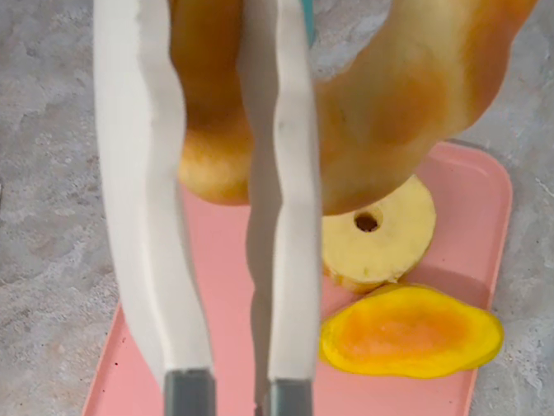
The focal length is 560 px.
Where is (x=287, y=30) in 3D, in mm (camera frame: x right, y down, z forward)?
(1, -28, 110)

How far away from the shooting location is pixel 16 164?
19.19 inches

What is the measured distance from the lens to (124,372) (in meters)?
0.406

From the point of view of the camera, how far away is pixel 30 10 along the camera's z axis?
55.1 centimetres

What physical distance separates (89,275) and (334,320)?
0.668 feet

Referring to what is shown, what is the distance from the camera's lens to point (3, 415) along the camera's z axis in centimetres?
39.9

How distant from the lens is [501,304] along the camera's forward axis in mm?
424

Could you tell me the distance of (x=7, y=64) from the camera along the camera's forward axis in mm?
529

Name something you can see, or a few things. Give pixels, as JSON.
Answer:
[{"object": "pale ring", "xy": [381, 238]}]

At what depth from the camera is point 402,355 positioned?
372 millimetres

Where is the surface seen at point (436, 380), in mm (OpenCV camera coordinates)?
(115, 120, 398)

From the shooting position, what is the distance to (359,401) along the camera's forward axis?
392mm
